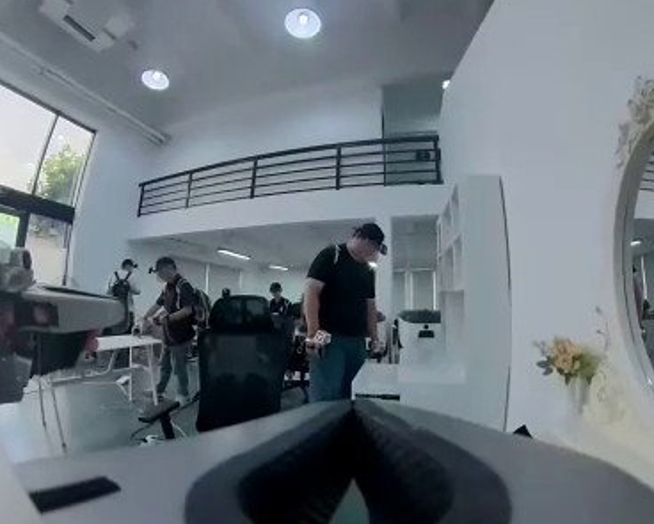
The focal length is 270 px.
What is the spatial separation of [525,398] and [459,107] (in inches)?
96.10

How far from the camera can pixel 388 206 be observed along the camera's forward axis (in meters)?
3.59

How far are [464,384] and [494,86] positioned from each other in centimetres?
167.5

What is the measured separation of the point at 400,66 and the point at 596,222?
4.56 metres

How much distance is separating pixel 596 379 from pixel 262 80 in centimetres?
578.7

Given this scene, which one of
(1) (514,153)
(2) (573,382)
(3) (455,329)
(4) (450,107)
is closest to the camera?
(2) (573,382)

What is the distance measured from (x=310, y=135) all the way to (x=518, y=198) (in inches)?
153.86

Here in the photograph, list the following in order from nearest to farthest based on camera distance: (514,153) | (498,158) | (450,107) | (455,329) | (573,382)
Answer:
(573,382), (514,153), (498,158), (455,329), (450,107)

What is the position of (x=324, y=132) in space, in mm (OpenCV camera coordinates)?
(-71, -2175, 4251)

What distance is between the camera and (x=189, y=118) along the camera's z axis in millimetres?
5155

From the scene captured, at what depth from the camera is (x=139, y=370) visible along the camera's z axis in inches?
96.17

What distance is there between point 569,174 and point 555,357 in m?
0.58

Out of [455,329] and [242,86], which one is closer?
[455,329]

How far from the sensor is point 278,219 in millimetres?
4104

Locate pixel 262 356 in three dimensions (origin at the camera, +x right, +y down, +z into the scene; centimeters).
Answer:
(-33.9, 48.2, 132.4)

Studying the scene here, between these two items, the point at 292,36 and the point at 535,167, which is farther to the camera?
the point at 292,36

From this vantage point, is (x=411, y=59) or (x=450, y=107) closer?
(x=450, y=107)

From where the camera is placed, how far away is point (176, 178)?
4.95 metres

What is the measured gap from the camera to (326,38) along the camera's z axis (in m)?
3.78

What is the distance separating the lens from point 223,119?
4.91 m

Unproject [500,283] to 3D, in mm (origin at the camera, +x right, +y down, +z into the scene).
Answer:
(896, 108, 1214)

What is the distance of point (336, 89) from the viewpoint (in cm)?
433.9

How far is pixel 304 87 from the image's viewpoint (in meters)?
4.49
